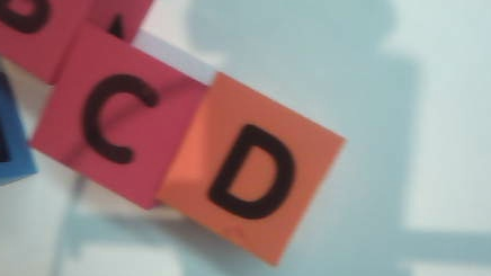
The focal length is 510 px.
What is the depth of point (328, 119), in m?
0.22
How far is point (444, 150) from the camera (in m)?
0.21
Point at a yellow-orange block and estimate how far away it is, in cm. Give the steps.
Position in the image: (246, 174)
Edges: (214, 230), (282, 106)
Size in pixels = √((282 - 214)² + (230 - 106)²) = 141 px
Actual size ≈ 4.9 cm
Depth = focal length × actual size / size in pixels = 510 × 4.9 / 141 = 17.7 cm
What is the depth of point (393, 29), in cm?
21.4
